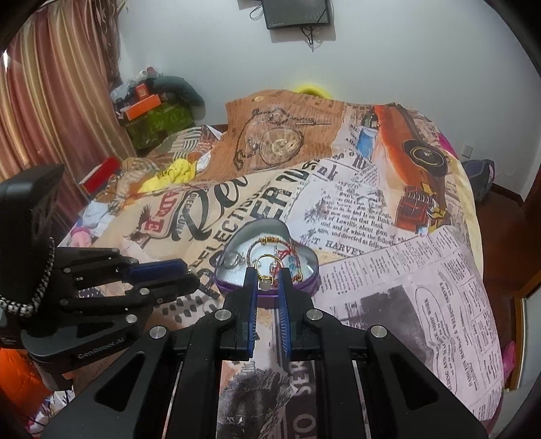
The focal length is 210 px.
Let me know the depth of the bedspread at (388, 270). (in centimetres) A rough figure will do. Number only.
20
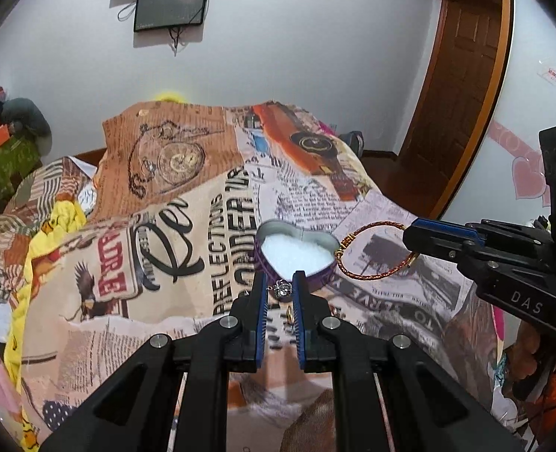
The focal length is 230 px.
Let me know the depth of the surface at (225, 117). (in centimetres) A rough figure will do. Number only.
73
